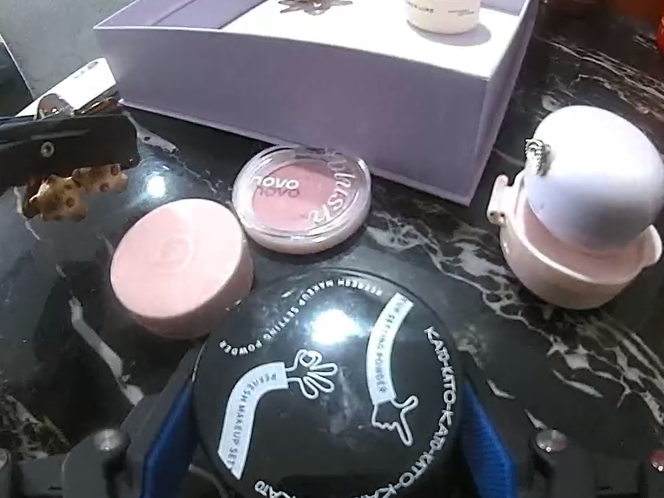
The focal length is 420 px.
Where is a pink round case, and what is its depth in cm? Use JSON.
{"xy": [181, 264], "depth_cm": 13.4}
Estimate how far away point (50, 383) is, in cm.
13.4
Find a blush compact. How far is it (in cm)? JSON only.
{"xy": [303, 197], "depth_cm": 16.5}
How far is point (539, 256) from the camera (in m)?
0.123
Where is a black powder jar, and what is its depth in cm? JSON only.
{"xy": [324, 361], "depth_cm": 9.9}
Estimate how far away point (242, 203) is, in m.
0.167
